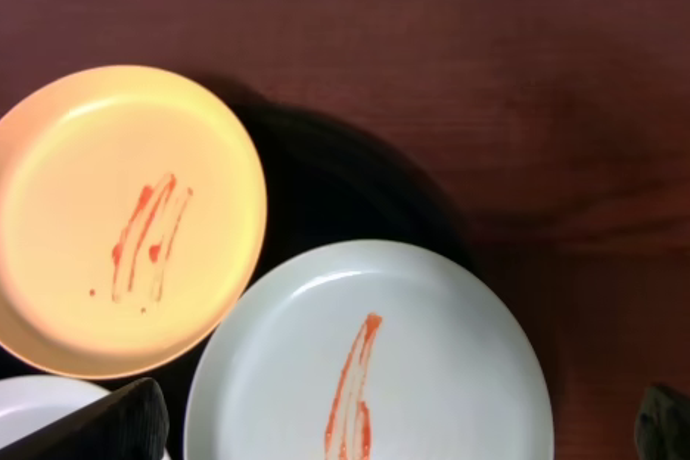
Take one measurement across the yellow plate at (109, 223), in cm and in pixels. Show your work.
Real size ≈ 18.4 cm
Opposite edges: (0, 344), (217, 99)
Size in the image = sqrt((217 - 0)^2 + (344 - 99)^2) = 327 px
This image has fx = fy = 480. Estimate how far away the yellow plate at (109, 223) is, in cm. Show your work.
Depth = focal length * real size / size in the image = 480 * 18.4 / 327 = 27.0 cm
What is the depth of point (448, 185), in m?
0.299
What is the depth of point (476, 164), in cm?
30.2
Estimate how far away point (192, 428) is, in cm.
24.9
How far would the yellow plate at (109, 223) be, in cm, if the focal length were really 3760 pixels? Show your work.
Depth = focal length * real size / size in the image = 3760 * 18.4 / 327 = 211.6 cm
